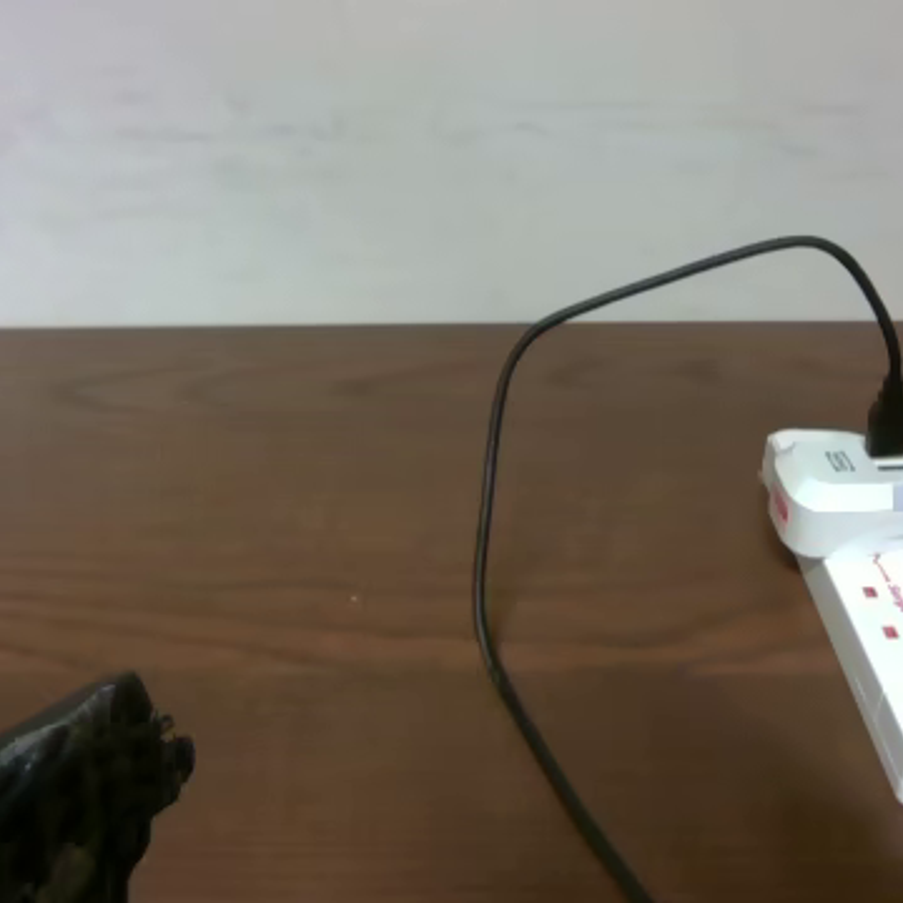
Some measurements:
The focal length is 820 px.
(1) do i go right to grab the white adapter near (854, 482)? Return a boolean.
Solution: true
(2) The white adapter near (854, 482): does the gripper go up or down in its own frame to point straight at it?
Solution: down
